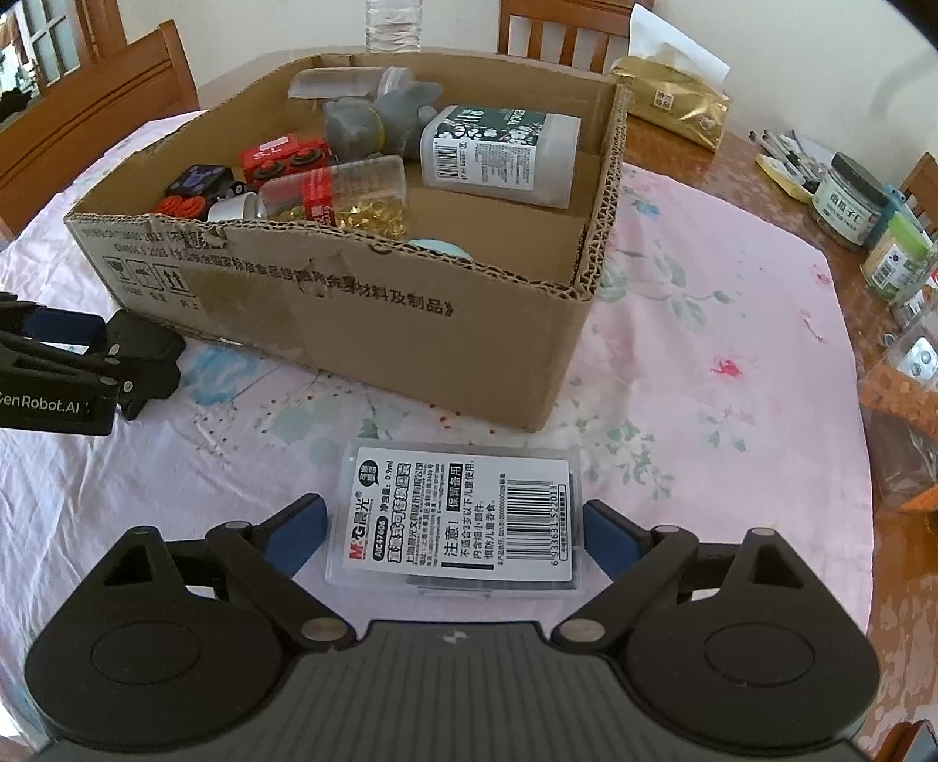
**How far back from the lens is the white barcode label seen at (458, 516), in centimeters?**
~15.1 centimeters

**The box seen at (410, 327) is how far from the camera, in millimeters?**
~134 millimeters

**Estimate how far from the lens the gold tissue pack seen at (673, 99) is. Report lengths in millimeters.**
~319 millimeters

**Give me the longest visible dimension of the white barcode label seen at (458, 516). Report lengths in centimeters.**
~8.0 centimeters

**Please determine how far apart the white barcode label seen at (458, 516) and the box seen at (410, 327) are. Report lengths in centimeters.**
~6.7 centimeters

